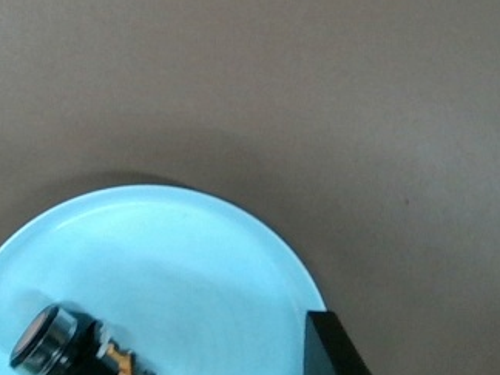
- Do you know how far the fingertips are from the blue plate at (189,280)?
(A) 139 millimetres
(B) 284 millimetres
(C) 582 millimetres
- (A)
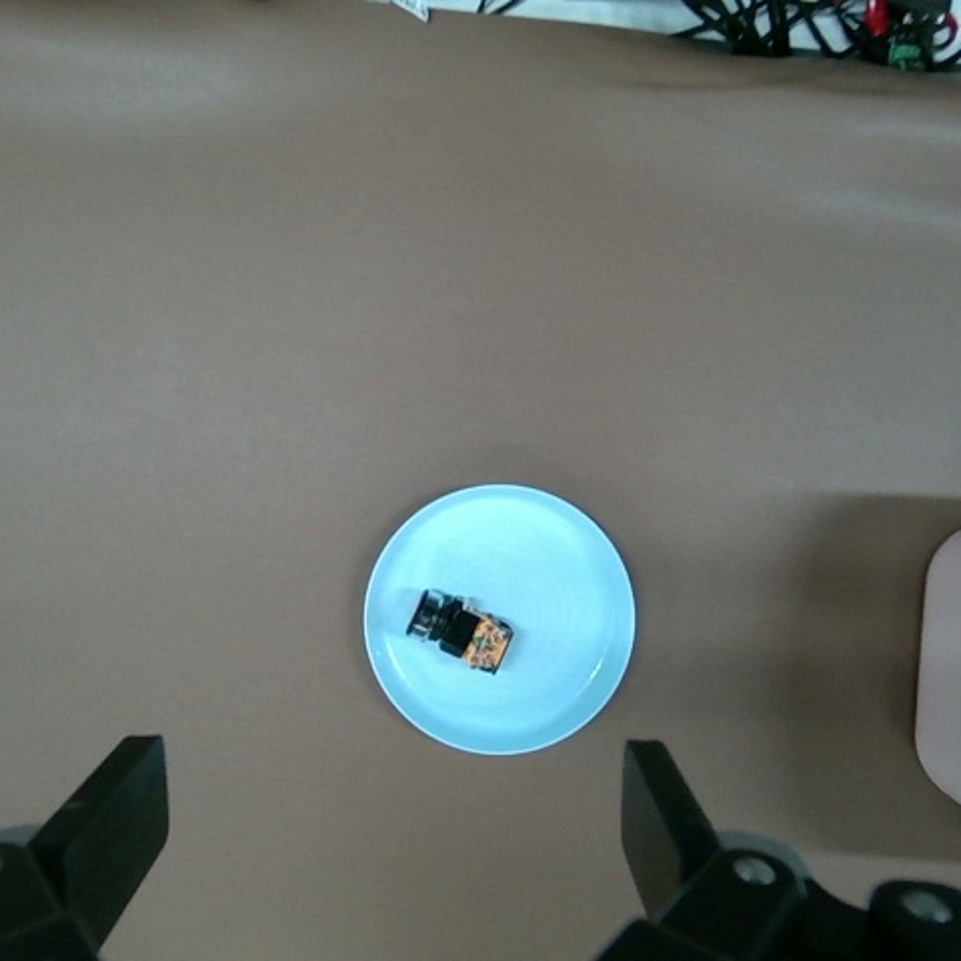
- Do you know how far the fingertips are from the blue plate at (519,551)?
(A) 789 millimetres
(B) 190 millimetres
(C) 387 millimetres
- (C)
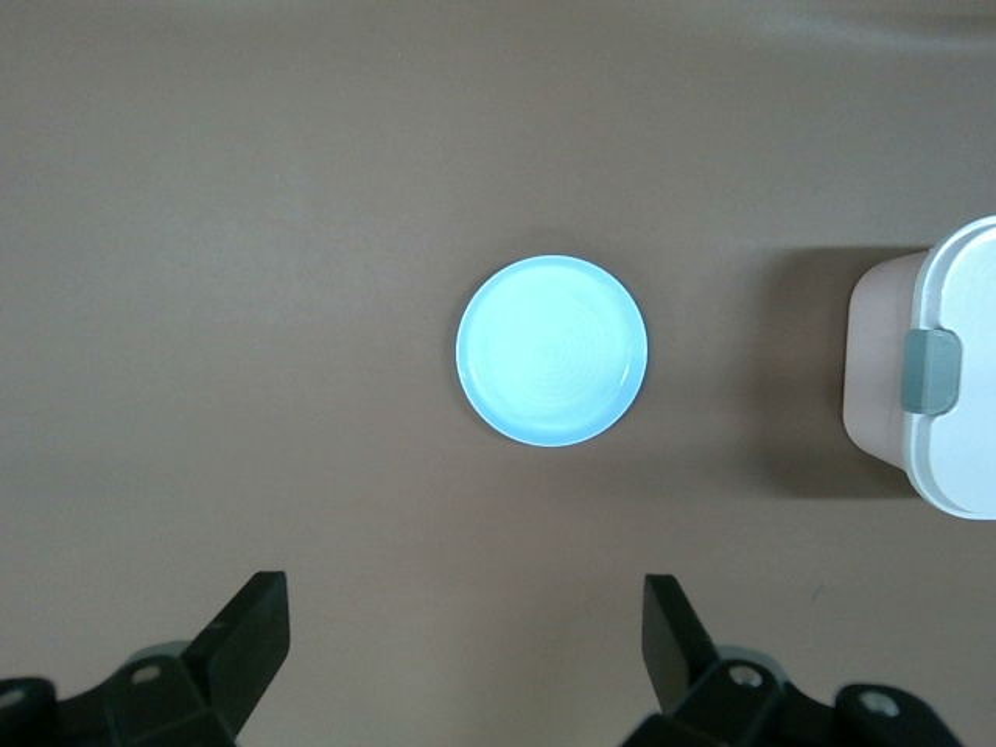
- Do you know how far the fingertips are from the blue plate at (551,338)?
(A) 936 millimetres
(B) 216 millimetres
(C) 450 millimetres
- (C)
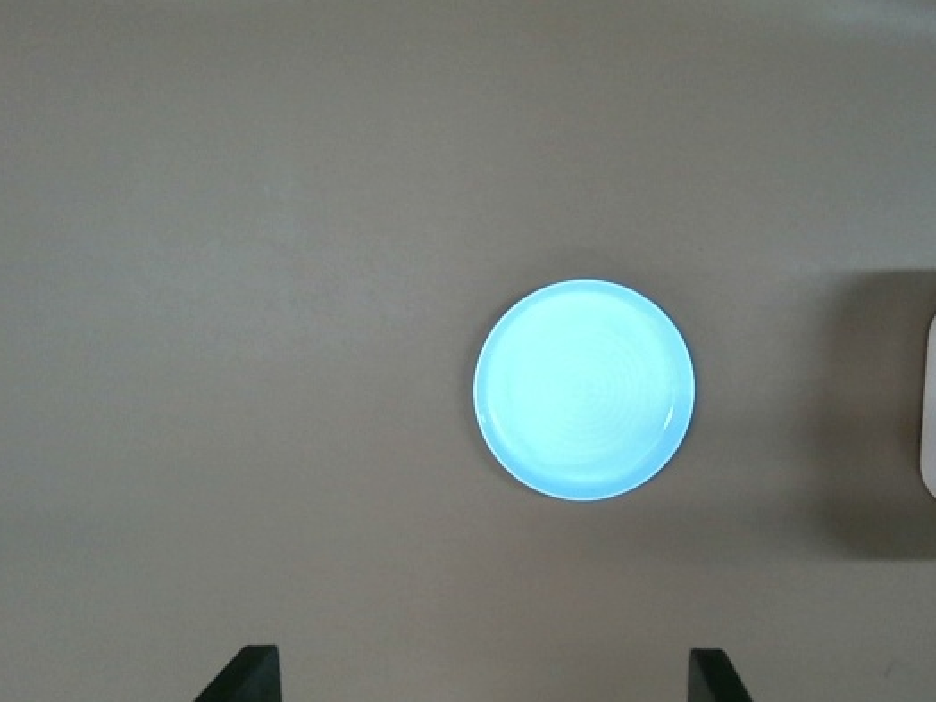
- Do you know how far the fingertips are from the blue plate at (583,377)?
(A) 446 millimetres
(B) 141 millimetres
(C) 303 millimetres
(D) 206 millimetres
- (A)
